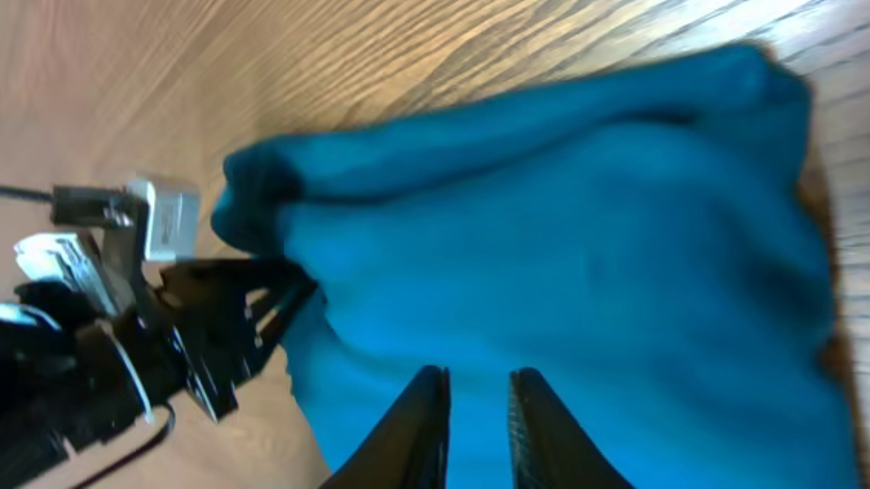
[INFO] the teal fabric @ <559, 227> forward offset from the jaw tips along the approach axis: 0.114 m
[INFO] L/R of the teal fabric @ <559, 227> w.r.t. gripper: Right
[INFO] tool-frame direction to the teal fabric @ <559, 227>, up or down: Down
